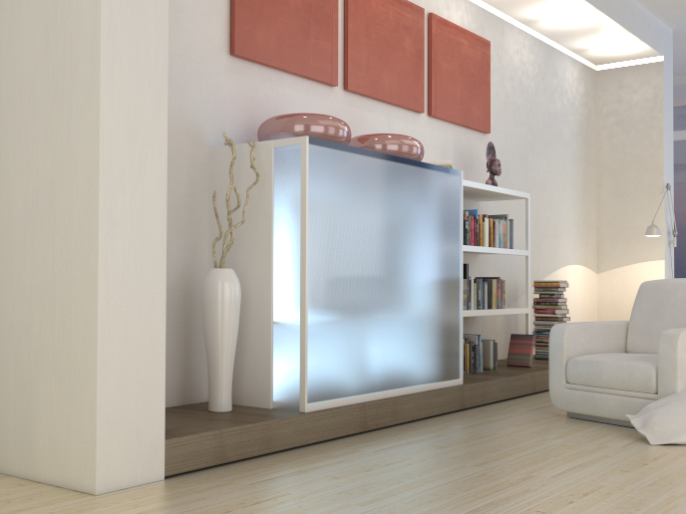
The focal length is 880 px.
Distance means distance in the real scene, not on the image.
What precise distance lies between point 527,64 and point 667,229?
253 cm

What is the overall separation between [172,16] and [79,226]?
1696mm

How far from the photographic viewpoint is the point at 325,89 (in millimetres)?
5748

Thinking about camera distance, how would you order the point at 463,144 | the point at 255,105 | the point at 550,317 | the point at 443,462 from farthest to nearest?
the point at 550,317 → the point at 463,144 → the point at 255,105 → the point at 443,462

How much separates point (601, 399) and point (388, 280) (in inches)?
57.0

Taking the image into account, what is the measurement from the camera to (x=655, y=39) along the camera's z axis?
9216 millimetres

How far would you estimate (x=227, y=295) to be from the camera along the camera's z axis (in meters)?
4.38

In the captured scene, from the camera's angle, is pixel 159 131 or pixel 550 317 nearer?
pixel 159 131

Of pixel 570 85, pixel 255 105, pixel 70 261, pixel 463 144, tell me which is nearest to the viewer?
pixel 70 261

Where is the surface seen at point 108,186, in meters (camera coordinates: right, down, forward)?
(-0.91, -0.27, 3.39)

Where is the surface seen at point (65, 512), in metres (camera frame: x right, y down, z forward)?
(-0.98, 0.90, 3.06)

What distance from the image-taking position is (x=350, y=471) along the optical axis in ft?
12.5

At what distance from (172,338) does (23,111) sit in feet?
4.85

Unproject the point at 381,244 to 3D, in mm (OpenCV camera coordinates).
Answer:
(216, -70, 5015)

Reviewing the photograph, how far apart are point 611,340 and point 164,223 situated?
3298 mm

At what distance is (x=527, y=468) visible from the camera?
3.92 metres

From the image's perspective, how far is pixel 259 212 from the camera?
15.2 feet

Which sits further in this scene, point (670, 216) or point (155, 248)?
point (670, 216)

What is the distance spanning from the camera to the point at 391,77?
633cm

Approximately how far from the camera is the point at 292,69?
5.41 metres

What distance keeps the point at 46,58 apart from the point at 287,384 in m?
1.96

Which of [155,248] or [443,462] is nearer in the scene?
[155,248]

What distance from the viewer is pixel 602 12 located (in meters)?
7.94
